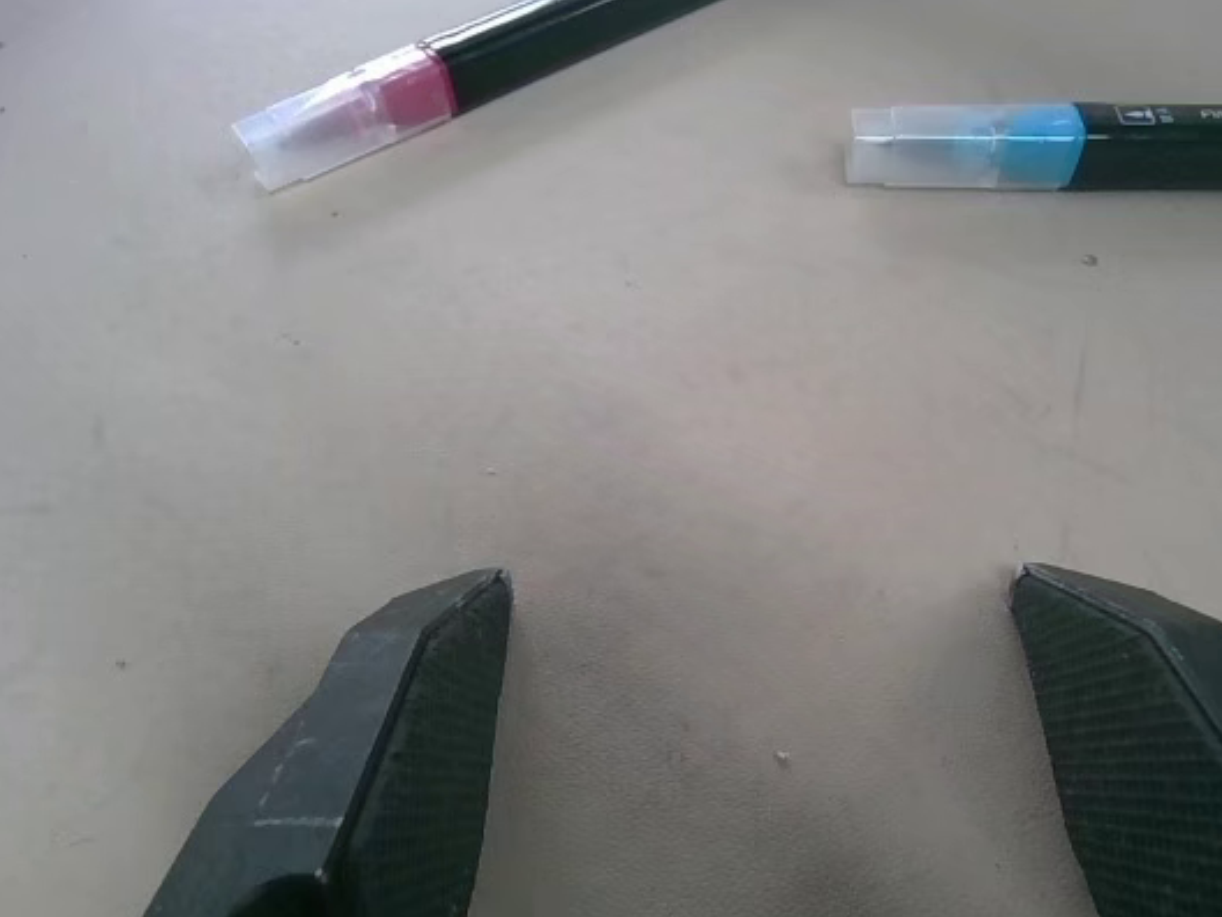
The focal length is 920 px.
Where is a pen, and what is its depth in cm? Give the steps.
Location: (1079, 147)
Edges: (1134, 105), (1134, 188)
Size in pixels = 188 - 105 = 83 px
Actual size ~ 1.1 cm
Distance from the camera = focal length * actual size / size in pixels = 920 * 1.1 / 83 = 12.2 cm
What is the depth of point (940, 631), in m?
0.103
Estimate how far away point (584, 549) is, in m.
0.109
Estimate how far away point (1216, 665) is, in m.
0.071
